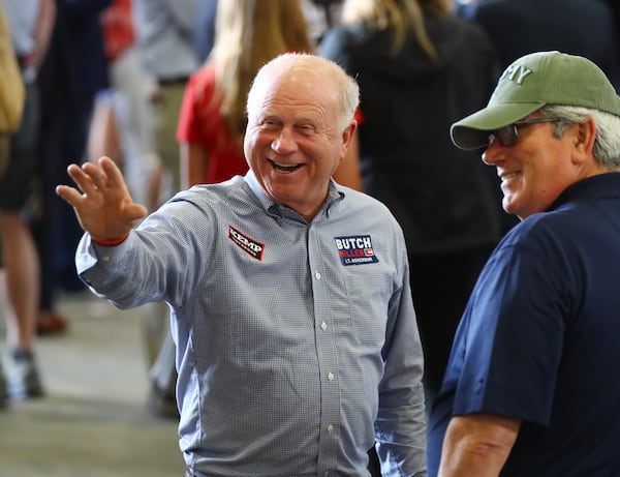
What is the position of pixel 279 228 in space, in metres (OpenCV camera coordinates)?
(-0.06, -0.02, 4.41)

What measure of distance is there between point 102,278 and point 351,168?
319 cm

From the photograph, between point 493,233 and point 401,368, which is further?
point 493,233

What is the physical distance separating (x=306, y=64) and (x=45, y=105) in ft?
22.4

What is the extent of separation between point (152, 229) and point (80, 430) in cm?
492

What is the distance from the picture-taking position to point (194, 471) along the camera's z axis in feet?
14.1

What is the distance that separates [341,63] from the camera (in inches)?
279

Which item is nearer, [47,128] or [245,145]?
[245,145]

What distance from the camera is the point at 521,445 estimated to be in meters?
4.24

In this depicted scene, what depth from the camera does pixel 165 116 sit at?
9.52 m

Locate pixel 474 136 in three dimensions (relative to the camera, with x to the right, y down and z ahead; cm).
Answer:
(34, -21, 463)

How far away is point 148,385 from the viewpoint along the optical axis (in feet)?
33.7

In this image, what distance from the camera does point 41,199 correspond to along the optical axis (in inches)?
447

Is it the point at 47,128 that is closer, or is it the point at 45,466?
the point at 45,466

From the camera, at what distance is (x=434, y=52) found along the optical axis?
23.8 feet

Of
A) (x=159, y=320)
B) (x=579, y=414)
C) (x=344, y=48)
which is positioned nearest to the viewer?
(x=579, y=414)

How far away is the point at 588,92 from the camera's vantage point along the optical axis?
4.38 m

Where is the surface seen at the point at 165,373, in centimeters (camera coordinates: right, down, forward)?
(-58, 54, 908)

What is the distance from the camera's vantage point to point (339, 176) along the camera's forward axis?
682 cm

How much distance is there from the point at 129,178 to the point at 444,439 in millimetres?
13801

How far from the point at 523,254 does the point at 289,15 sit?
3.01 metres

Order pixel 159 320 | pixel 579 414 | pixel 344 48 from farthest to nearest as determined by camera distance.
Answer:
pixel 159 320 → pixel 344 48 → pixel 579 414

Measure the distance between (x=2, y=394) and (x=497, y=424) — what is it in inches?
215
